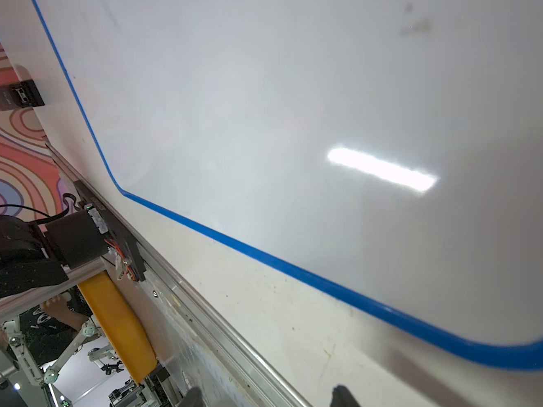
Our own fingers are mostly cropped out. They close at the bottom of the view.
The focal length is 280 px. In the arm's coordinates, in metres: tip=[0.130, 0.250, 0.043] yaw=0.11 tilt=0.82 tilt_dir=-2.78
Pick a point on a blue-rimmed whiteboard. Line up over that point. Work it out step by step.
Blue-rimmed whiteboard: pixel (432, 153)
Where the gripper would land: (335, 335)
Offset right in the image ~ 0.015 m
Offset up in the image ~ 0.078 m
Image right, in the arm's axes = (cos(yaw), sin(yaw)) = (cos(0.11), sin(0.11)) = (0.994, 0.110)
Image up, in the arm's axes = (-sin(yaw), cos(yaw)) = (-0.110, 0.994)
Move = offset right * image right + offset up * image up = 0.015 * (0.994, 0.110) + 0.078 * (-0.110, 0.994) = (0.006, 0.079) m
Target = tip + move = (0.130, 0.250) + (0.006, 0.079) = (0.136, 0.329) m
Length of the move = sqrt(0.006**2 + 0.079**2) = 0.079 m
Lined up to begin with (within 0.02 m)? 0.079 >= 0.02, so no
